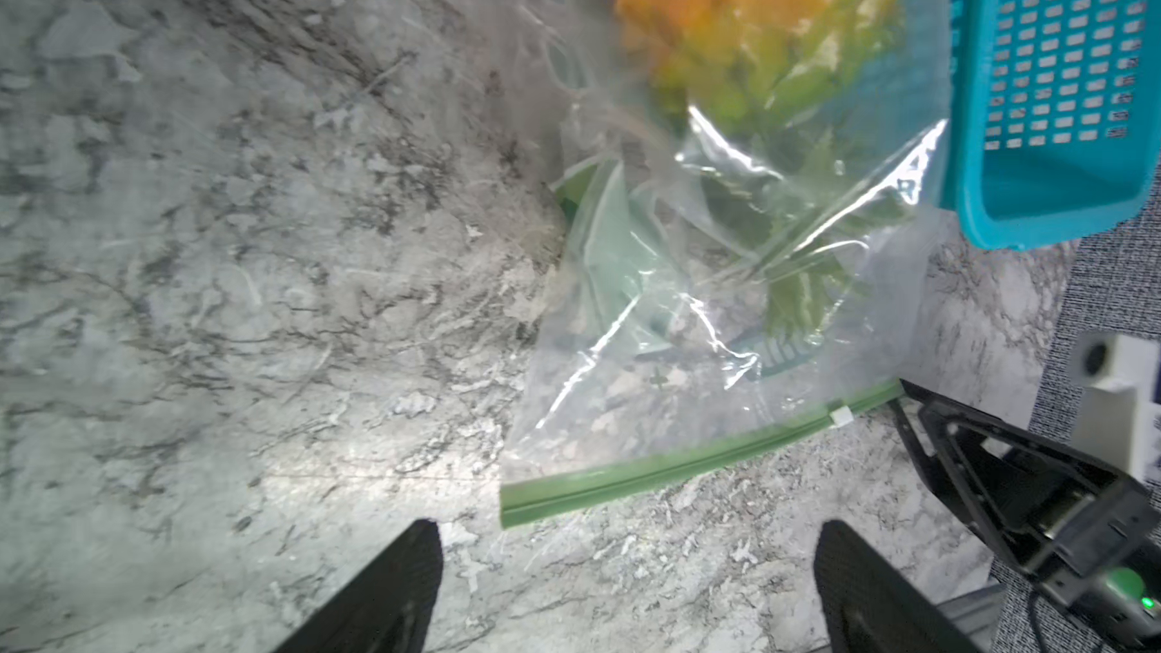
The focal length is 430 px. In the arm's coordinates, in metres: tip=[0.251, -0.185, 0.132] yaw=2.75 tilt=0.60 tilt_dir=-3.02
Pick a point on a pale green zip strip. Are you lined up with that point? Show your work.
Pale green zip strip: pixel (536, 499)
Going straight down, the gripper lands at: (485, 371)
Offset right in the image ~ 0.019 m
Offset up in the image ~ -0.064 m
Image right, in the arm's axes = (cos(yaw), sin(yaw)) = (cos(2.75), sin(2.75)) = (-0.924, 0.382)
Image up, in the arm's axes = (-sin(yaw), cos(yaw)) = (-0.382, -0.924)
Move = offset right * image right + offset up * image up = 0.019 * (-0.924, 0.382) + (-0.064) * (-0.382, -0.924) = (0.007, 0.066) m
Target = tip + move = (0.251, -0.185) + (0.007, 0.066) = (0.258, -0.119) m
Distance to move = sqrt(0.007**2 + 0.066**2) = 0.066 m
Lined up (within 0.02 m)? 0.066 >= 0.02, so no
